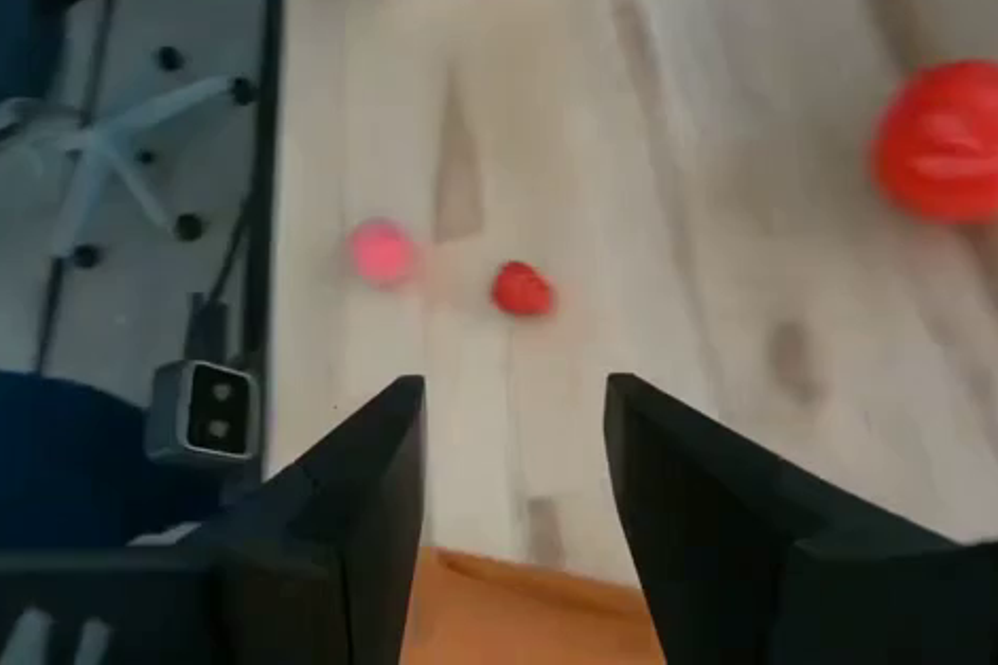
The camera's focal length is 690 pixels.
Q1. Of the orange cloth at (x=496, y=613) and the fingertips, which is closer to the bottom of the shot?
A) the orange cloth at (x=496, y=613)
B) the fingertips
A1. A) the orange cloth at (x=496, y=613)

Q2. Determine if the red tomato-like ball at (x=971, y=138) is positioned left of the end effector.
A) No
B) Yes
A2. A) No

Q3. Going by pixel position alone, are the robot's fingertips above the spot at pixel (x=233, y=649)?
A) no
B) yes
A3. B) yes

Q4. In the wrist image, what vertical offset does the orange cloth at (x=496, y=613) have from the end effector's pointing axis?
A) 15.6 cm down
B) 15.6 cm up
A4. A) 15.6 cm down

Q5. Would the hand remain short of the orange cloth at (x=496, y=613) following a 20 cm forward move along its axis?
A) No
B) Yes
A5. A) No

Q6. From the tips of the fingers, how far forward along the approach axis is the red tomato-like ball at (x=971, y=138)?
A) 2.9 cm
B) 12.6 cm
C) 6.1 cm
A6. B) 12.6 cm

